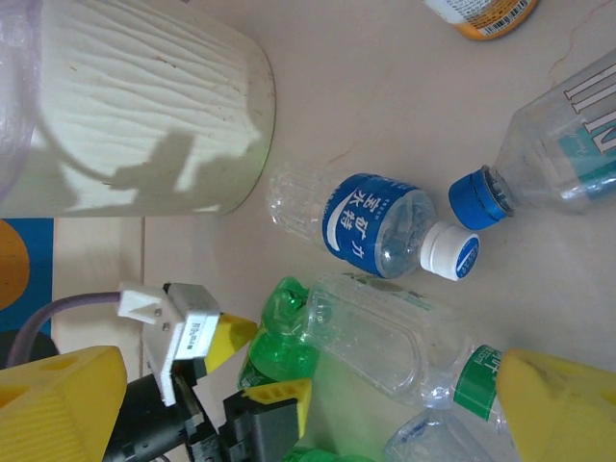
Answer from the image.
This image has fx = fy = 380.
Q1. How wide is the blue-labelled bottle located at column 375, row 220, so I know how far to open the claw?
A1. 6 cm

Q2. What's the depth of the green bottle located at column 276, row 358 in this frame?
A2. 30 cm

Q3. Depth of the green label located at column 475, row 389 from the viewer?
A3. 19 cm

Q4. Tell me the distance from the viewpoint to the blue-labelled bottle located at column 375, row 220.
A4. 22 cm

